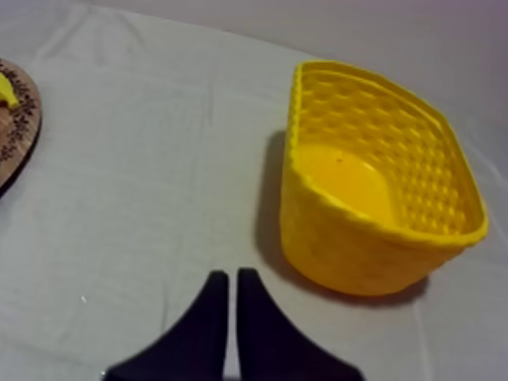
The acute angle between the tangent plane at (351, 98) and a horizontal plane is 86 deg.
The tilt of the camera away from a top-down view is 46 deg.
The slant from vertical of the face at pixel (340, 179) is 90 deg.
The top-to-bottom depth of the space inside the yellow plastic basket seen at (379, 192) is 100 mm.
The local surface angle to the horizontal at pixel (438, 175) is 80 deg.
